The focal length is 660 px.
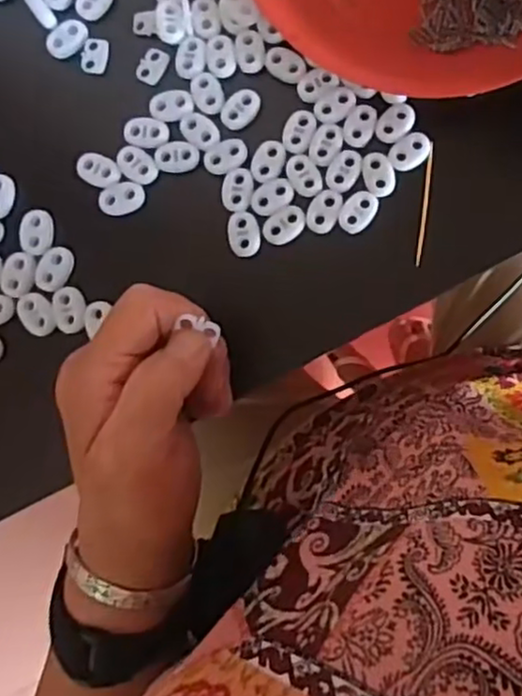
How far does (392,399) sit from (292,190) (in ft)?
0.480

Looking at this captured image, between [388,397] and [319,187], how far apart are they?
0.474 feet

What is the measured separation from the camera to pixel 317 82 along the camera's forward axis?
1.062ft

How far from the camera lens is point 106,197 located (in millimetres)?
344

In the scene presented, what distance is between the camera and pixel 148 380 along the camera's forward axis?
26.3cm

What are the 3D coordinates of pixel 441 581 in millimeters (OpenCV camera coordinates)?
(62, 76, 227)

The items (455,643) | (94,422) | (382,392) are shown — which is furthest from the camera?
(382,392)

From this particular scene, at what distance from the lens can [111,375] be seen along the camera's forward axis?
26.9 cm

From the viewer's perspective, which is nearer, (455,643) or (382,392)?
(455,643)

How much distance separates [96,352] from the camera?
271 mm

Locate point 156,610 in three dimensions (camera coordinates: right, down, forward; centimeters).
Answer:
(-4.0, 10.6, 30.4)

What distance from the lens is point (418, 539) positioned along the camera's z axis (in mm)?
252

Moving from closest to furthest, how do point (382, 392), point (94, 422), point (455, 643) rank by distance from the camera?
point (455, 643) < point (94, 422) < point (382, 392)

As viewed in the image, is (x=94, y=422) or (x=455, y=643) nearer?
(x=455, y=643)

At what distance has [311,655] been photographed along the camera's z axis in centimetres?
24.0

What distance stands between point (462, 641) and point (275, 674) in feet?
0.219

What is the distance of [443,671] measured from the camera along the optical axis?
0.689 feet

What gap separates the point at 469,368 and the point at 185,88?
23.5cm

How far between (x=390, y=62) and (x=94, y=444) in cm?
22.6

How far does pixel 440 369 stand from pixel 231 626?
20.3cm

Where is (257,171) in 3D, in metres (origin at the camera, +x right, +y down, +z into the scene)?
(-0.001, -0.091, 0.330)

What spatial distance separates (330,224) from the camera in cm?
32.5
